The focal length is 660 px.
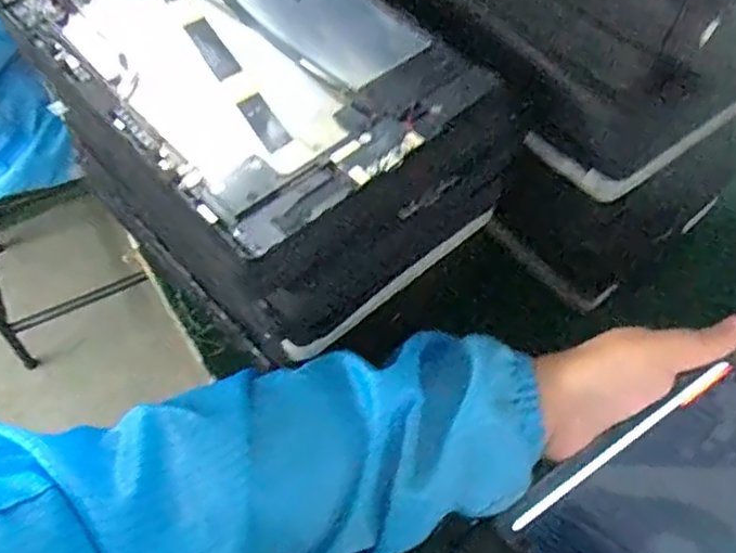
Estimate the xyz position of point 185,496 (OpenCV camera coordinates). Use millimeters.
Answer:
(-79, 95, 293)

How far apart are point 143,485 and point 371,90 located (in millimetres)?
198

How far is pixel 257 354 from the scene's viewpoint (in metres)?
0.388

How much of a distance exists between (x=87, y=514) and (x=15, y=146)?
0.677 metres

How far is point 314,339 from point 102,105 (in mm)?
146

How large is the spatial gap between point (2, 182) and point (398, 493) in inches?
28.75

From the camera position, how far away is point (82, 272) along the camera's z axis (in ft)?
4.874

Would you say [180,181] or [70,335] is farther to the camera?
[70,335]

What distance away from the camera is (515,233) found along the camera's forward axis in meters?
0.412

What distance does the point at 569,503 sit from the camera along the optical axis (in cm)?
33.2

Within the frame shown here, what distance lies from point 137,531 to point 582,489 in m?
0.209

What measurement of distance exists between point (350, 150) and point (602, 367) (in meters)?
0.169

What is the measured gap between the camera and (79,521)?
0.262 meters

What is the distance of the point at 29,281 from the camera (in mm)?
1420

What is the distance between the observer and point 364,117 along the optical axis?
0.290 m

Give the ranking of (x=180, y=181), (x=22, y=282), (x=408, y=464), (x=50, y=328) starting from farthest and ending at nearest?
(x=22, y=282), (x=50, y=328), (x=408, y=464), (x=180, y=181)

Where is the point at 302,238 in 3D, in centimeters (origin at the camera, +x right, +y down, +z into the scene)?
(-2.6, -1.6, 26.6)

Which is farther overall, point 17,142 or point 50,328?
point 50,328

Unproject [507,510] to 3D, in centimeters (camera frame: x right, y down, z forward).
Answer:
(7.0, 11.7, 33.4)

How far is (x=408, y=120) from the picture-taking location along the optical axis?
290 mm

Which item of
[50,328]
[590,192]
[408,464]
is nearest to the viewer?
[408,464]

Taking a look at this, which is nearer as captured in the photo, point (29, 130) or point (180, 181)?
point (180, 181)

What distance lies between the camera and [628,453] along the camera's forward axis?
331 millimetres
